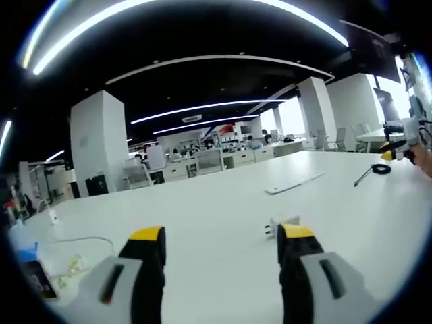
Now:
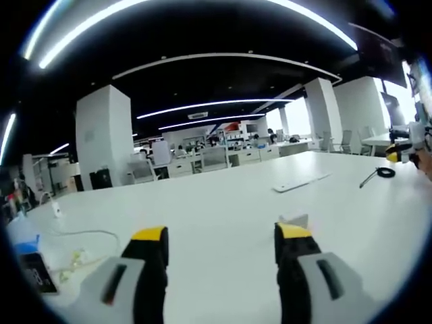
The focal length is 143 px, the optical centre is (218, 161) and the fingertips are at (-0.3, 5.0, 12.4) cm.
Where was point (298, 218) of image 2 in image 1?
[291, 220]
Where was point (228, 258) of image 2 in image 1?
[222, 262]
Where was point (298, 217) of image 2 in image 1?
[290, 218]
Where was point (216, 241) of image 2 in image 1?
[210, 244]
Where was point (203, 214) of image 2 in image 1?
[197, 218]
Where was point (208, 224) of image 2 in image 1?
[203, 228]
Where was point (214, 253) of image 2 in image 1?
[209, 256]
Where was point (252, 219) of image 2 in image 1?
[245, 222]
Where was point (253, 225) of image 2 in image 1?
[246, 228]
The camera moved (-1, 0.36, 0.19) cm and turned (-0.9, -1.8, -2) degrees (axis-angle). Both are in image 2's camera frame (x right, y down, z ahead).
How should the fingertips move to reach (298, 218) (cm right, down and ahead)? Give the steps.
Match in image 1: (291, 220)
Lens distortion: too large to triangulate
Depth: about 21.0 cm
Right of the camera: about 14.4 cm
Down from the camera: about 10.2 cm
Offset = (right, down, depth) - fingertips = (14.4, 10.2, 21.0) - (-0.3, 5.0, 12.4) = (14.7, 5.2, 8.6) cm
If I closed now, would that point be between the fingertips? no
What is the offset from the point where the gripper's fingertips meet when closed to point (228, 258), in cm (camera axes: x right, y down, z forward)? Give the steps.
Match in image 1: (222, 262)
Lens distortion: too large to triangulate
Depth: about 18.7 cm
Right of the camera: about 1.6 cm
Down from the camera: about 15.4 cm
Offset = (right, down, depth) - fingertips = (1.6, 15.4, 18.7) - (-0.3, 5.0, 12.4) = (1.9, 10.4, 6.3) cm
If I closed now, would that point be between the fingertips? no
